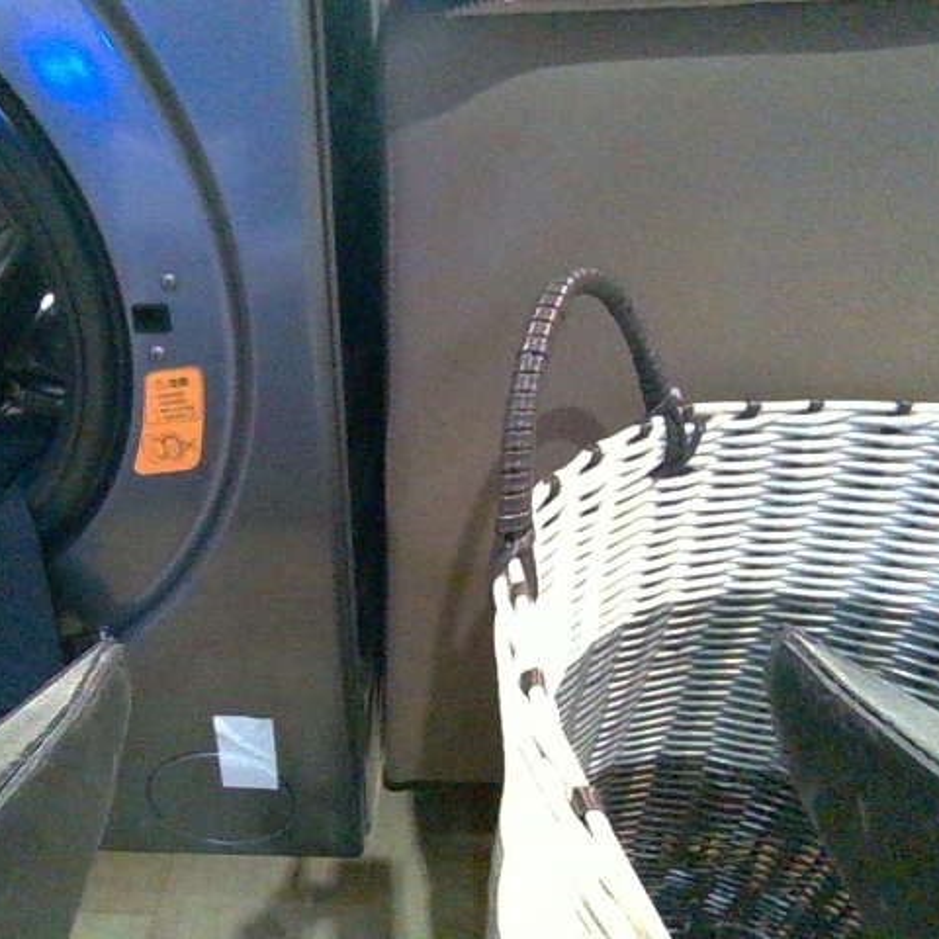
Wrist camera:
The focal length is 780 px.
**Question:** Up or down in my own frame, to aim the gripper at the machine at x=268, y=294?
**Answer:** Down.

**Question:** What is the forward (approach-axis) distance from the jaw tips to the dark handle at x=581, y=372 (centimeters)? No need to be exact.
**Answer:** 31 centimeters.

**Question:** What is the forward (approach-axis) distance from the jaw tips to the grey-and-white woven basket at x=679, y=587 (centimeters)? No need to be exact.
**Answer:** 26 centimeters.

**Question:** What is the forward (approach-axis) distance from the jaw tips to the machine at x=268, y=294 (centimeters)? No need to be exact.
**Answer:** 29 centimeters.

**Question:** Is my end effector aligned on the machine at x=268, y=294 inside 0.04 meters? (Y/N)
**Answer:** N.

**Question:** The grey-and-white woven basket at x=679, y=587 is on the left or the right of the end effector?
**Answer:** Right.

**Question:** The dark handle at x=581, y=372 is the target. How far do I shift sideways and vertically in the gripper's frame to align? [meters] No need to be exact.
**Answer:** 0.11 meters to the right / 0.09 meters down.

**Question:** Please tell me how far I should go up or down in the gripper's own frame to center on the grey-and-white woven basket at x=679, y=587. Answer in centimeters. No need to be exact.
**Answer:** 19 centimeters down.

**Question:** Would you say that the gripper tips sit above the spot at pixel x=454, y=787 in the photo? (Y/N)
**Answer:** Y.

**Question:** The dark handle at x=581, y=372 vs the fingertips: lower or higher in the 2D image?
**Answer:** Higher.

